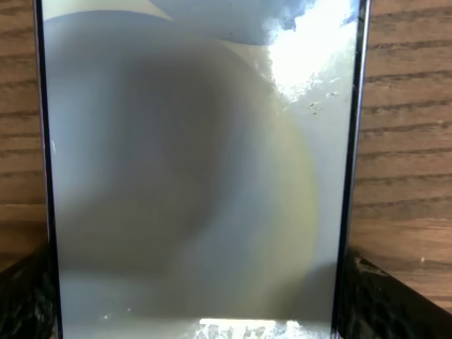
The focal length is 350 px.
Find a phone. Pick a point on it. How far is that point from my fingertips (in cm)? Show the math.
Where the fingertips would meet: at (197, 270), depth: about 9.5 cm
Phone: at (201, 46), depth: about 7.6 cm
Forward = object depth - fingertip depth = 7.6 - 9.5 = -1.9 cm
Right of the fingertips: about 0.1 cm
Down from the fingertips: about -5.6 cm
Distance = sqrt(forward^2 + right^2 + down^2) = sqrt((-1.9)^2 + 0.1^2 + (-5.6)^2) = 5.9 cm
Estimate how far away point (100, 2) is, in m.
0.07
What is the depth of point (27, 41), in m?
0.09
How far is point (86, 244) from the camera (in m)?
0.09
